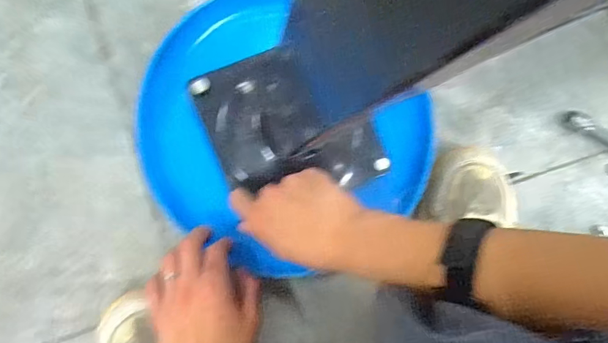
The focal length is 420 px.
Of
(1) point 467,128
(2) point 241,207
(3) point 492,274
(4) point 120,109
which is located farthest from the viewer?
(1) point 467,128

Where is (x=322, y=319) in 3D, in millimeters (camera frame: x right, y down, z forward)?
(20, 157, 448)

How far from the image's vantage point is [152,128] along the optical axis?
0.405m

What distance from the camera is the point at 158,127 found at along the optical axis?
0.406 m

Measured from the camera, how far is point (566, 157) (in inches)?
19.47

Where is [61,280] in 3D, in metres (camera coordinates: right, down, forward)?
(-0.241, 0.108, 0.418)

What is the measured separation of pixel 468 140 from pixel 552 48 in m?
0.150

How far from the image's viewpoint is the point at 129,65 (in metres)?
0.433

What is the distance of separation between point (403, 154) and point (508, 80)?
0.167 metres

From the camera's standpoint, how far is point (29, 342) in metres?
0.406

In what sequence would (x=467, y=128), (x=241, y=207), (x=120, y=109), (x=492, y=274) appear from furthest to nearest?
1. (x=467, y=128)
2. (x=120, y=109)
3. (x=241, y=207)
4. (x=492, y=274)

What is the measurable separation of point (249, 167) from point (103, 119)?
15.6 centimetres

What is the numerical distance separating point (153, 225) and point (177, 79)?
0.149m

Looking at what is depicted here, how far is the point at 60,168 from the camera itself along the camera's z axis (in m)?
0.419

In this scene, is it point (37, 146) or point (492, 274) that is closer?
point (492, 274)

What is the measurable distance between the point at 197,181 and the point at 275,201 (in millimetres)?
97

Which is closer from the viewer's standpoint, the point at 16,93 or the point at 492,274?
the point at 492,274

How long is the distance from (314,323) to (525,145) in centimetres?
31.6

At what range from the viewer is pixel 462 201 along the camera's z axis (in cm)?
41.9

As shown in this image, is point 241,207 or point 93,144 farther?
point 93,144

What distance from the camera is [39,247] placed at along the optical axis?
412 millimetres

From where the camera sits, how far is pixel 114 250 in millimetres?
427

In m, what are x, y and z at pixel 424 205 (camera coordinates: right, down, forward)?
(0.125, 0.035, 0.436)
